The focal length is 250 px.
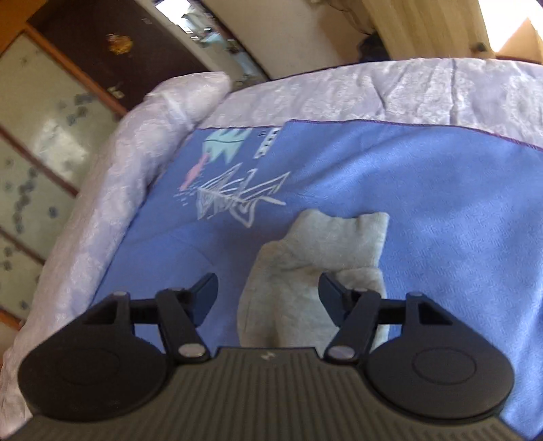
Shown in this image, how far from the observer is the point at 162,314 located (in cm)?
7.2

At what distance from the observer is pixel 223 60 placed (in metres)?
2.192

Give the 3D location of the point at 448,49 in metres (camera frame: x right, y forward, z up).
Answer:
(0.557, 0.480, 0.509)

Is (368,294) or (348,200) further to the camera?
(348,200)

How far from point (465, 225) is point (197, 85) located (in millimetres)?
651

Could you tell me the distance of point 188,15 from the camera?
6.167ft

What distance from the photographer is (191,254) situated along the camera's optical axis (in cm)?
31.5

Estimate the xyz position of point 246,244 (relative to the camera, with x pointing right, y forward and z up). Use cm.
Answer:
(-2.0, 26.0, -2.9)

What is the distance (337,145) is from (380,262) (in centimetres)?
13.6

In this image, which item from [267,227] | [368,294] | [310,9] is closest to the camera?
[368,294]

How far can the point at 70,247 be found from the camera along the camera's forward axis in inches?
22.95

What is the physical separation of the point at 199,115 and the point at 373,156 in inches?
20.49

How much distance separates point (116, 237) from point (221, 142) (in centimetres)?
33.7

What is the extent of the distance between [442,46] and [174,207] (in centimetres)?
86.4

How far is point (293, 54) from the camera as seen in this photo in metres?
1.350

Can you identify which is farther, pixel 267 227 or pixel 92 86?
pixel 92 86

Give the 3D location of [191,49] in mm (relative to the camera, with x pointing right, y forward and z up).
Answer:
(-717, 1941, 1603)

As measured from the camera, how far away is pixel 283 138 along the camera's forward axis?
316 mm

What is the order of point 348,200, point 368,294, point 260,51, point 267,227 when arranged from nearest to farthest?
point 368,294 < point 348,200 < point 267,227 < point 260,51

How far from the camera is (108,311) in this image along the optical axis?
0.070 meters

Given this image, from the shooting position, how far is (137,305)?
7.8 centimetres

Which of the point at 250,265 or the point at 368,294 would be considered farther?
the point at 250,265
